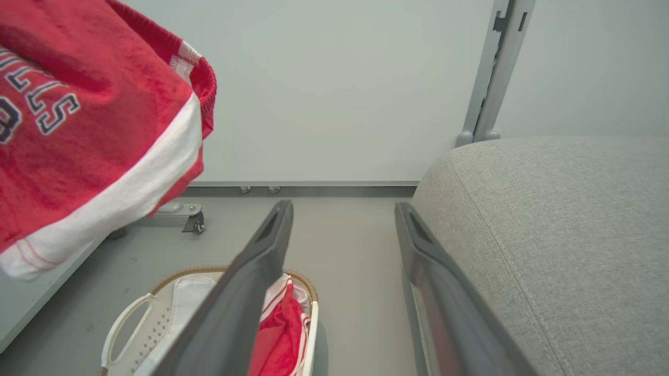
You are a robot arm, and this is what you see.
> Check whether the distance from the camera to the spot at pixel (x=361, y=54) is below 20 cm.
no
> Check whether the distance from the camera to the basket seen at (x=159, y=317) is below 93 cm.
yes
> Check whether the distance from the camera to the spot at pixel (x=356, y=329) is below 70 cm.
yes
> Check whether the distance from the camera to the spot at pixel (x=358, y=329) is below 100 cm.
yes
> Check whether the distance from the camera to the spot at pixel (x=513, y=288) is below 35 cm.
yes
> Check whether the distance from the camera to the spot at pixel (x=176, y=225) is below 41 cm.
no
